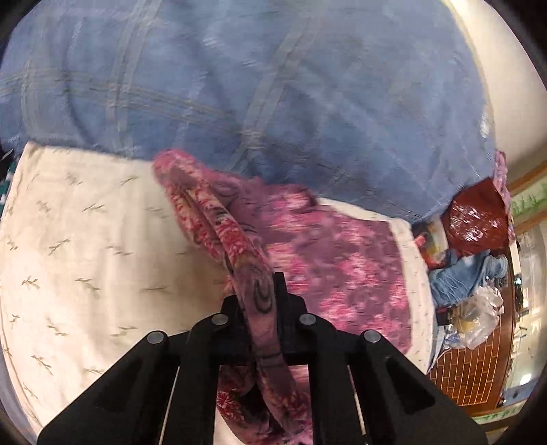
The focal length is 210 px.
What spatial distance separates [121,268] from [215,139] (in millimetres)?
163

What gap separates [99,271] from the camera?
14.8 cm

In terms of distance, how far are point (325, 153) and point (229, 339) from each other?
0.844 feet

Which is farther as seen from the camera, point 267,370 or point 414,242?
point 414,242

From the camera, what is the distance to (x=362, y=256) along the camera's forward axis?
32.6 cm

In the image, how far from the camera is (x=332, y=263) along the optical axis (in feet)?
0.930

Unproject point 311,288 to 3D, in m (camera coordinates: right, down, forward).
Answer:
(0.058, 0.079, 0.248)

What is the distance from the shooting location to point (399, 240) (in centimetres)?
42.9

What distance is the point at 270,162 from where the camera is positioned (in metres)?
0.257

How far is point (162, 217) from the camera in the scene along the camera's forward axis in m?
0.197

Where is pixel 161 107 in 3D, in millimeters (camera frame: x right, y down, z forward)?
(-100, -112, 164)

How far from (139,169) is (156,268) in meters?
0.118

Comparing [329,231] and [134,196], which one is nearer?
[134,196]

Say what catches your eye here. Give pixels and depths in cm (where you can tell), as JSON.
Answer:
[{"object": "blue plaid blanket", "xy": [274, 86], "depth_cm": 18.0}, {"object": "clear bag", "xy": [479, 318]}, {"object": "red plastic bag", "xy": [479, 219]}]

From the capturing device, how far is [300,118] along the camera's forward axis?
0.713 ft

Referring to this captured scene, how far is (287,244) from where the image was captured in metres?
0.252

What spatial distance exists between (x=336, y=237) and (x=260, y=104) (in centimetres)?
21.6

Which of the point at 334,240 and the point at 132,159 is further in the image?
the point at 334,240
